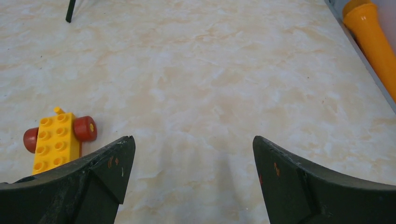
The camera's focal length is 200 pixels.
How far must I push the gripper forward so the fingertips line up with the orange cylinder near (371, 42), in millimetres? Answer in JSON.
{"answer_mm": 221}
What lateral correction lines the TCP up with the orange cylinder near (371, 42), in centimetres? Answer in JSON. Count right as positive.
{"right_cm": 29.0}
